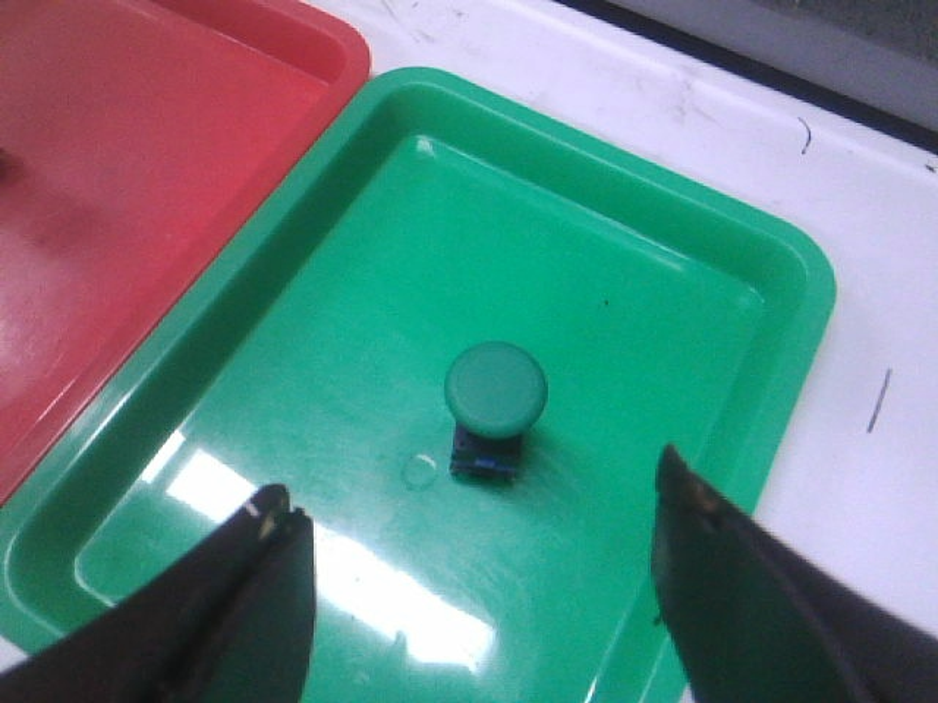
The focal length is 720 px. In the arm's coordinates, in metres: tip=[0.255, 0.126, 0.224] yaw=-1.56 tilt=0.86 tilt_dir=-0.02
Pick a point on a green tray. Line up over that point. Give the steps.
Green tray: at (616, 264)
Going straight down, the gripper lands at: (470, 655)
Gap right in the image ≈ 0.080 m
Gap up in the image ≈ 0.185 m
Image right, in the arm's axes = (cos(yaw), sin(yaw)) = (cos(-1.56), sin(-1.56)) = (0.011, -1.000)
Image up, in the arm's axes = (-sin(yaw), cos(yaw)) = (1.000, 0.011)
Move = gap right × image right + gap up × image up = 0.080 × (0.011, -1.000) + 0.185 × (1.000, 0.011) = (0.186, -0.078) m
Goal = tip + move = (0.255, 0.126) + (0.186, -0.078) = (0.441, 0.048) m
Length of the move = √(0.186² + (-0.078)²) = 0.202 m
Already lined up (within 0.02 m)? 0.202 ≥ 0.02, so no
